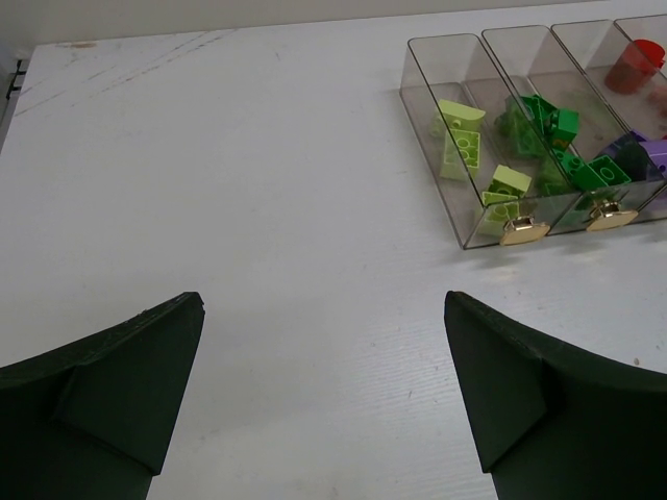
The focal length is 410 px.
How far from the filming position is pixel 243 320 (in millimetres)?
323

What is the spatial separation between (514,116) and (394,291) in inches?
8.27

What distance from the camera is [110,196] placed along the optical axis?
38.3 centimetres

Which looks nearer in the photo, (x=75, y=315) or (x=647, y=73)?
(x=75, y=315)

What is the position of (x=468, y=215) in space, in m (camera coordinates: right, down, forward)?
(0.112, -0.035, 0.347)

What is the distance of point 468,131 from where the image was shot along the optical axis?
0.40 metres

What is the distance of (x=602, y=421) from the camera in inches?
2.41

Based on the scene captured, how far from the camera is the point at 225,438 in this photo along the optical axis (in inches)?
11.01

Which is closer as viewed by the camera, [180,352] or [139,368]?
[139,368]

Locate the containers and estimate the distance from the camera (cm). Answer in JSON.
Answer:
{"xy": [443, 40], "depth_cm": 42.1}

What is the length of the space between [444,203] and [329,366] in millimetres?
188

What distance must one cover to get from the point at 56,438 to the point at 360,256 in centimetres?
29.2

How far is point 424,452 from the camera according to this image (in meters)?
0.28

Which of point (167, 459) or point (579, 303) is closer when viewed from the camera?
point (167, 459)

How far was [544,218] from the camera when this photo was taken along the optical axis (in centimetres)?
33.6

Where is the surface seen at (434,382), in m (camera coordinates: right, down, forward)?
(0.072, 0.094, 0.302)

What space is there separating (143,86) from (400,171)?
1.018 feet

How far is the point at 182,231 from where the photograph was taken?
36.4 centimetres
